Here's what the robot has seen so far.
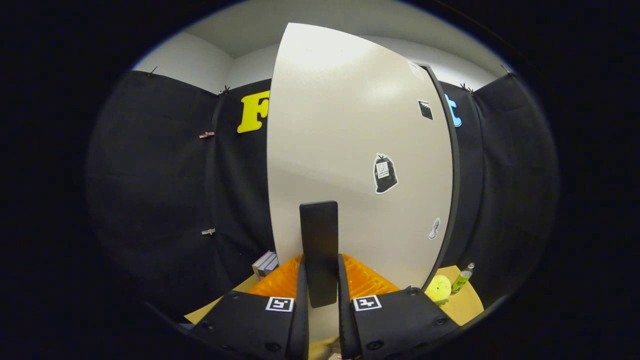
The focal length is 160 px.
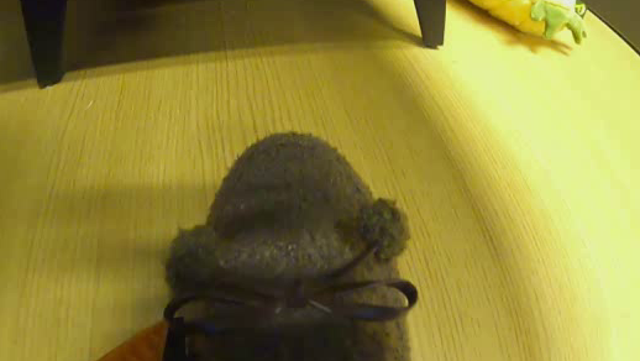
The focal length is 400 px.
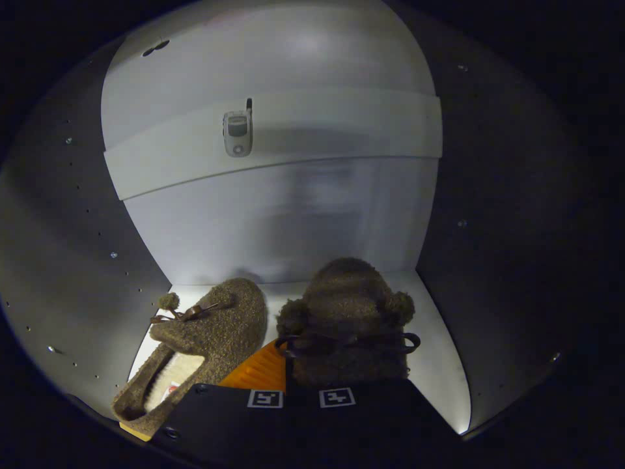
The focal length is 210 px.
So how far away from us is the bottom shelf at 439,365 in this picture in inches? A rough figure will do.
5 in.
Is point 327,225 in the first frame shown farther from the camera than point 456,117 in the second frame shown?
No.
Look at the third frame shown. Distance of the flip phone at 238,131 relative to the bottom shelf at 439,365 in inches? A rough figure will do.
11 in.
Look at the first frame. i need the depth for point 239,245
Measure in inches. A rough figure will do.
33 in.
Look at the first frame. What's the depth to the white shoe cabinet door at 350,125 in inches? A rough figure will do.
7 in.
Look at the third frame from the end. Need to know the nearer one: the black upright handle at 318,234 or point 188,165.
The black upright handle at 318,234.
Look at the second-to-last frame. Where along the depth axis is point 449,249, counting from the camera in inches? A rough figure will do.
8 in.
